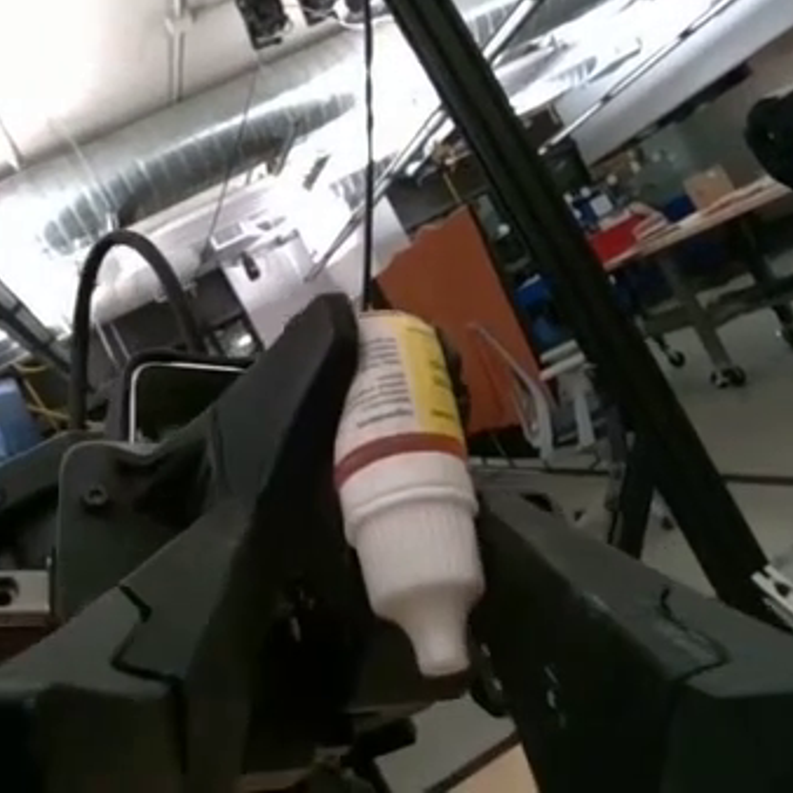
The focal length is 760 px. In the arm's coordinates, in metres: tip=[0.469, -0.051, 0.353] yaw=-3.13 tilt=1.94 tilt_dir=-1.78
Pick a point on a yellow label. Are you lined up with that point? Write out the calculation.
Yellow label: at (435, 390)
Where the gripper would land if it went straight down: (360, 511)
Error right in the image ≈ 0.016 m
Error up in the image ≈ -0.009 m (measured parallel to the ground, though from here the point appears above the landing spot)
Image right, in the arm's axes = (cos(yaw), sin(yaw)) = (cos(-3.13), sin(-3.13)) = (-1.000, -0.012)
Image up, in the arm's axes = (-sin(yaw), cos(yaw)) = (0.012, -1.000)
Move = error right × image right + error up × image up = 0.016 × (-1.000, -0.012) + (-0.009) × (0.012, -1.000) = (-0.016, 0.009) m
Target = tip + move = (0.469, -0.051) + (-0.016, 0.009) = (0.453, -0.042) m
Distance to move = √((-0.016)² + 0.009²) = 0.018 m
Lined up (within 0.02 m)? 0.018 < 0.02, so yes
